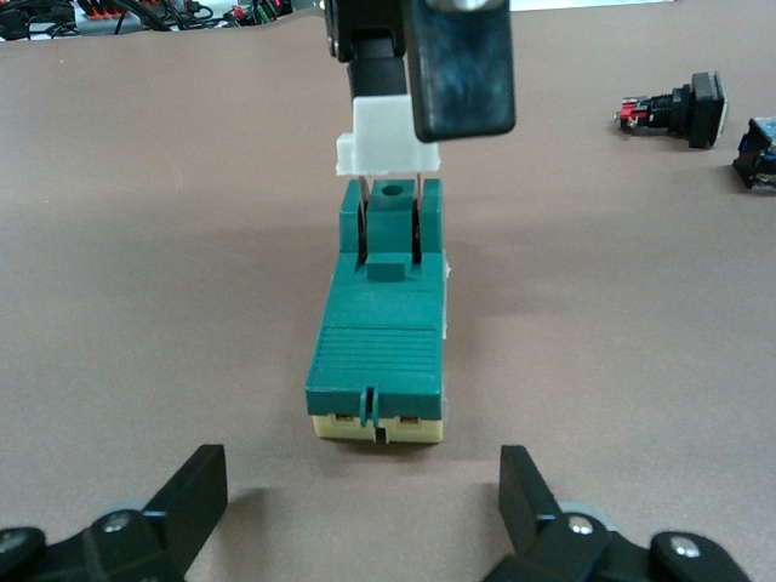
how much to move the arm left or right and up or down so it lines up with the load switch at column 378, row 327
In inches, please. Count left and up as positive.
(-0.2, 2.0)
